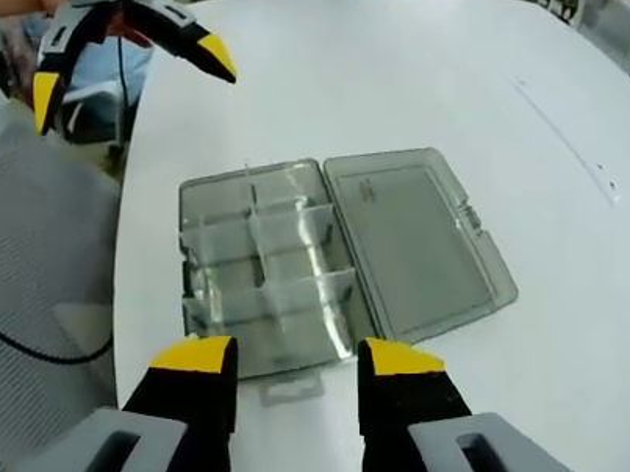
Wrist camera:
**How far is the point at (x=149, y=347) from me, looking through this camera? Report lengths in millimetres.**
Depth: 223 mm.

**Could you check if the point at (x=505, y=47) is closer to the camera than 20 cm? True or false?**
false

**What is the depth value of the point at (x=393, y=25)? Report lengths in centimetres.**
The point at (x=393, y=25) sits about 50.3 cm away.

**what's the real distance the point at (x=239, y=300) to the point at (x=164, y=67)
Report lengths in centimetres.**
Just about 41.5 cm.

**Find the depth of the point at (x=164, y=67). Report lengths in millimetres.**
That's 426 mm.

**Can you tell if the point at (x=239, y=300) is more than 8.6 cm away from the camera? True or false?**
true

